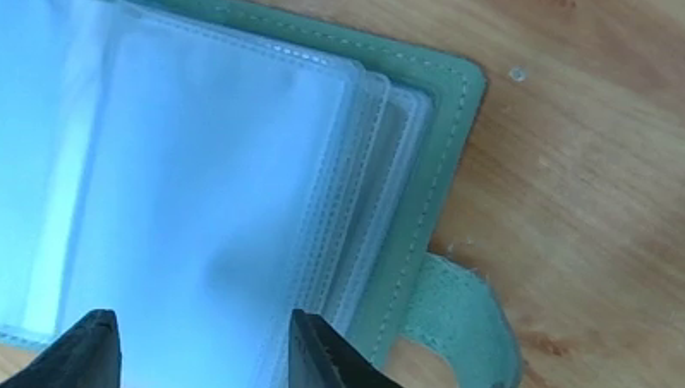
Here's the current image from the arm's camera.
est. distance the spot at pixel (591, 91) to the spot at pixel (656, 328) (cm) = 5.2
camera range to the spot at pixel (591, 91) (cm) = 16.0
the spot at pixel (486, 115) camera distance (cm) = 16.5
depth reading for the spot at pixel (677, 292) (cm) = 16.5
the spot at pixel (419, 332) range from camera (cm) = 17.6
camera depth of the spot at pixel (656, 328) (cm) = 16.8
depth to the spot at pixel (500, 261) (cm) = 17.1
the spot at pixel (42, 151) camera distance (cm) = 16.8
